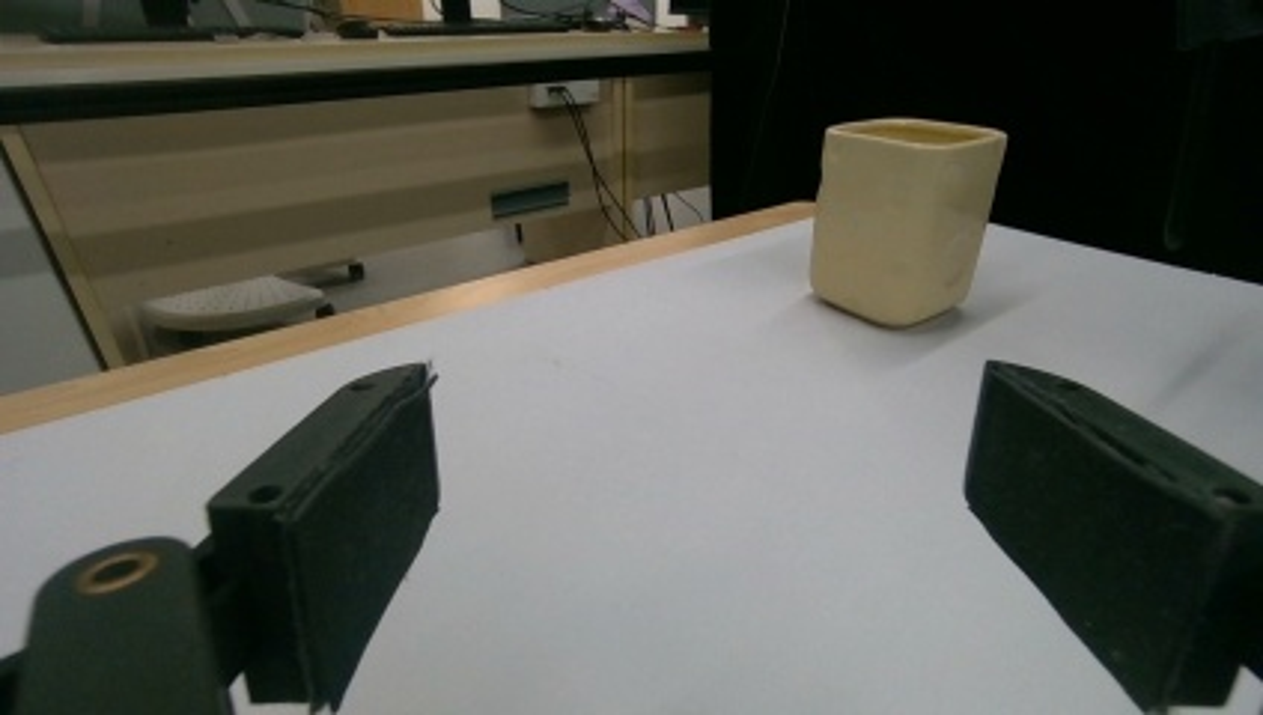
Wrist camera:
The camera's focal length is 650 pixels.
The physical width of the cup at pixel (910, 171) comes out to 9 centimeters.
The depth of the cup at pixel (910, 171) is 34 centimeters.
